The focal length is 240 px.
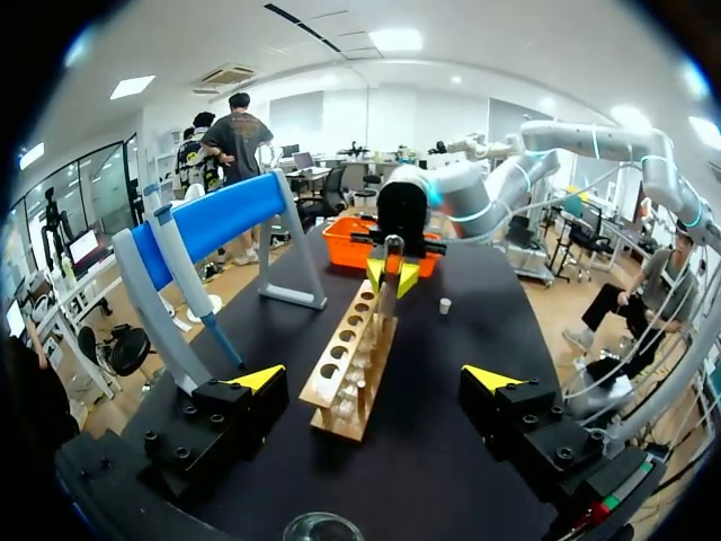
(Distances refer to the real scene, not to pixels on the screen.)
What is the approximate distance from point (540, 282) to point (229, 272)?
315.0 cm

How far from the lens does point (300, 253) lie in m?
0.418

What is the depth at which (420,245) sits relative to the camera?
0.325 m

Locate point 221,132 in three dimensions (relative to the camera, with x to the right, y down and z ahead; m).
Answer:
(-1.201, -1.197, 1.344)

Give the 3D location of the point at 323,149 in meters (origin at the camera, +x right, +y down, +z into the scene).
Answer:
(-1.103, -3.055, 4.812)

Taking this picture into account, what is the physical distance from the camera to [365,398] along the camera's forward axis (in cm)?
29.5

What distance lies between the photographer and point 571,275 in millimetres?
2205

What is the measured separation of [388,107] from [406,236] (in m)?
5.226

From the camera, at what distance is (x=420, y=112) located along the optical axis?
3997 millimetres

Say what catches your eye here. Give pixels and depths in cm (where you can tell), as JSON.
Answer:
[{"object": "rack", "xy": [350, 365]}, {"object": "orange bin", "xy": [350, 255], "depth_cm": 59.9}]

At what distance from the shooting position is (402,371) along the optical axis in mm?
355

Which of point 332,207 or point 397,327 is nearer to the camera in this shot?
point 397,327

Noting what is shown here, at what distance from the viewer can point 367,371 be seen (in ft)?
0.949

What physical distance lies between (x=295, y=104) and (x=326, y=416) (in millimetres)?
6233

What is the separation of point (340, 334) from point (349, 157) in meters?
4.576

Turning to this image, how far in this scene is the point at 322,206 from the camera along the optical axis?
2.374 m

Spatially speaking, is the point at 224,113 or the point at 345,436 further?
the point at 224,113

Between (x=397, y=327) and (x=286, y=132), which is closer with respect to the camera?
(x=397, y=327)
